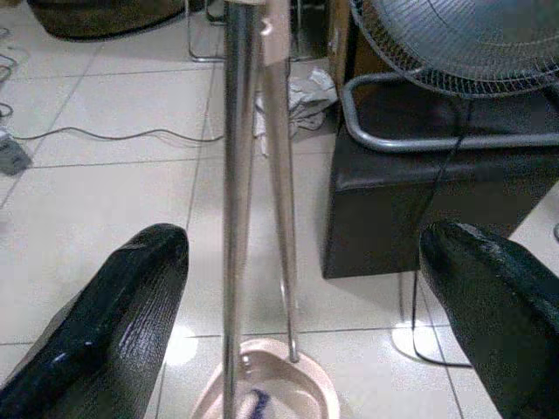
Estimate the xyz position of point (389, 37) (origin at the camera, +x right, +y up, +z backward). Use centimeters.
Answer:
(16.6, 25.5, -53.5)

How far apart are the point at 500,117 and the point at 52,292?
1.021m

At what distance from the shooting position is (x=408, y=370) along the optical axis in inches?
27.29

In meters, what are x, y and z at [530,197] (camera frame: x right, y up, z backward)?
(0.447, 0.014, -0.629)

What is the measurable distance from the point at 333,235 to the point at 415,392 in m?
0.335

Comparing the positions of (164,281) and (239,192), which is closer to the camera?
(164,281)

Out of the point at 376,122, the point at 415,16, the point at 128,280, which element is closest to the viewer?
the point at 128,280

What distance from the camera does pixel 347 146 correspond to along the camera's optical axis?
631mm

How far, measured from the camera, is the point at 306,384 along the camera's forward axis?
655 millimetres

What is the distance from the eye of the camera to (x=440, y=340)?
0.724 m

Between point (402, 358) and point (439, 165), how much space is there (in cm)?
39.3

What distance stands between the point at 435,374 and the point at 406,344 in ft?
0.238

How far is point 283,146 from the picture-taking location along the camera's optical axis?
0.826ft

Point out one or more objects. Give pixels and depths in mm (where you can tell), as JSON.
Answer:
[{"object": "silver broom pole", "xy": [238, 174]}, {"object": "pan", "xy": [278, 395], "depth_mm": 671}, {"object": "beige handle", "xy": [278, 166]}]

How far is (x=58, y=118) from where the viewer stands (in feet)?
4.116

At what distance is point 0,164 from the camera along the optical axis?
1068mm

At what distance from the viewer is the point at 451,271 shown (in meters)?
0.088

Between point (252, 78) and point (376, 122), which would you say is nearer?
point (252, 78)
